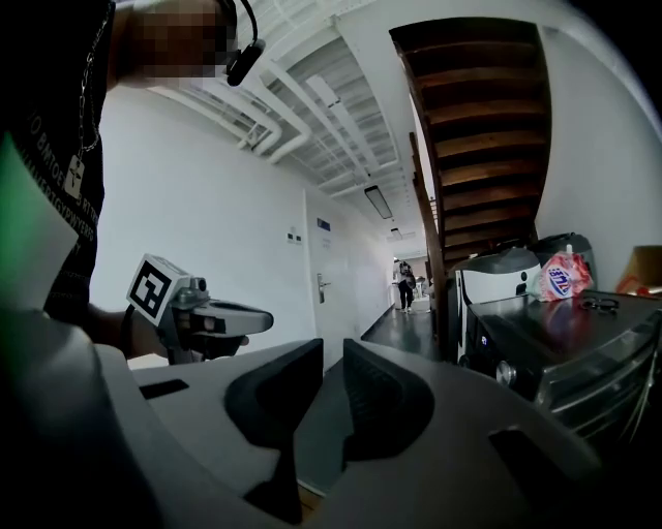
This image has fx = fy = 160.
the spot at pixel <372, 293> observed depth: 3.327 meters
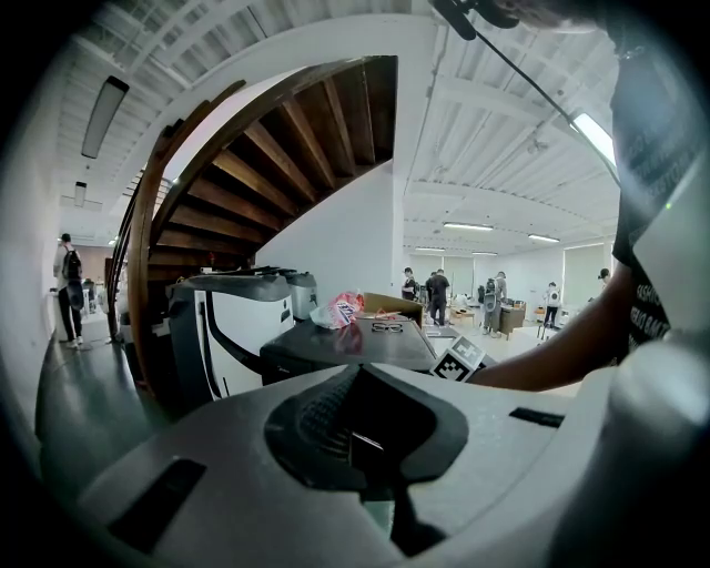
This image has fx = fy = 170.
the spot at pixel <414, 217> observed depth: 3.810 meters
